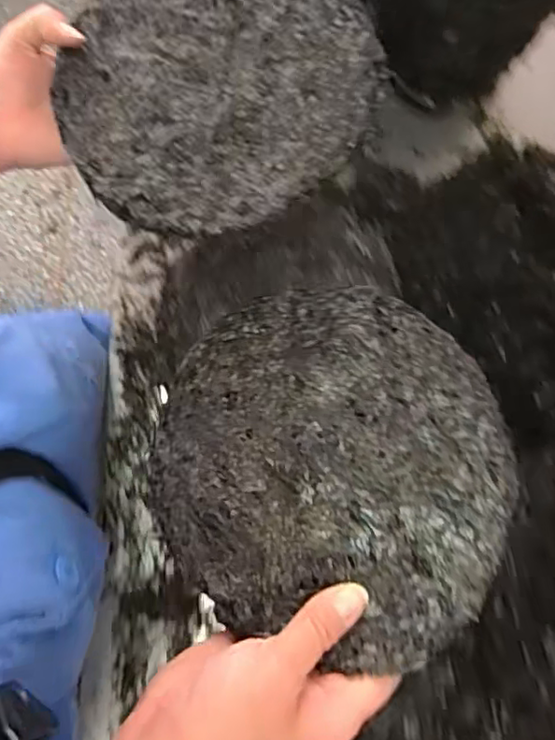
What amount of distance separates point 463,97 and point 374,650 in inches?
24.27

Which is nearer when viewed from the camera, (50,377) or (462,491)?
(462,491)

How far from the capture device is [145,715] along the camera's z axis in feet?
0.969

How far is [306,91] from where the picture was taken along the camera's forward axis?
0.311m

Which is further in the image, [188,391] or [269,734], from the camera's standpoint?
[188,391]

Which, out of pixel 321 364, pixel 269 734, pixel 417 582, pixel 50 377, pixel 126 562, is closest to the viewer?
pixel 269 734

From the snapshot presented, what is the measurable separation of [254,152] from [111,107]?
0.097 metres

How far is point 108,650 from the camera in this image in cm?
56.5

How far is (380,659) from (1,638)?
187 millimetres

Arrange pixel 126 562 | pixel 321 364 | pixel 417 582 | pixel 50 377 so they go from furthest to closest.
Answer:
pixel 126 562
pixel 50 377
pixel 321 364
pixel 417 582

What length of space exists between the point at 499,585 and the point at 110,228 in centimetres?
123.2

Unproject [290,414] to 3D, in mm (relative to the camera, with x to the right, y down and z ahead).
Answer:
(5, 21, 355)

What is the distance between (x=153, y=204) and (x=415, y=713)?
1.550 ft

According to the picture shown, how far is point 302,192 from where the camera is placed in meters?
0.309

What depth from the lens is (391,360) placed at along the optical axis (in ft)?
1.169

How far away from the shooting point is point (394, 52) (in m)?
0.614

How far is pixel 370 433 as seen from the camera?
348 millimetres

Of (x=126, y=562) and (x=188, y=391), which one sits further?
(x=126, y=562)

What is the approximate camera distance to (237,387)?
0.362m

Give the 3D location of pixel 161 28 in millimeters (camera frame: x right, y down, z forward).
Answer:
(-74, -216, 317)

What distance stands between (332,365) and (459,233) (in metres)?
0.347

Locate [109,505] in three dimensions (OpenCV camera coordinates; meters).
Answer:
(-0.164, 0.119, 0.577)

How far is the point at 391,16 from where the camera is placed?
0.572 m
